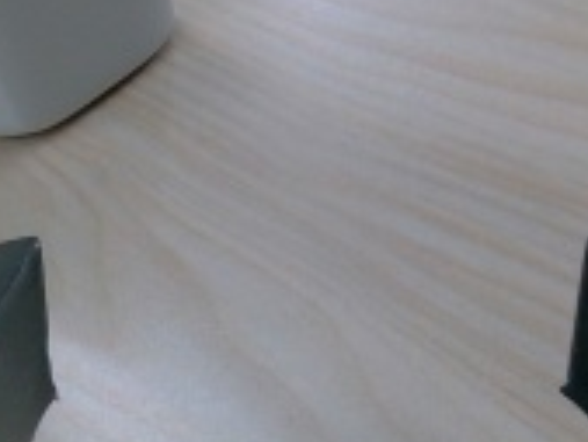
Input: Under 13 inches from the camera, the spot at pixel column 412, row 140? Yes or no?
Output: Yes
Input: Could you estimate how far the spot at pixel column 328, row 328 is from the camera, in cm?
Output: I'd say 15.4 centimetres.
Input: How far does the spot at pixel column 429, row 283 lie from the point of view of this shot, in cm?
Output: About 16.0 centimetres.
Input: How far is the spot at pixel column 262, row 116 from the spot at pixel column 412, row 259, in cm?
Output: ~5.6 centimetres
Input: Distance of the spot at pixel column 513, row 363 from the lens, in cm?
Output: Depth: 14.8 centimetres.
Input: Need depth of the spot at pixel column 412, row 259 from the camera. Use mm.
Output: That's 164 millimetres.
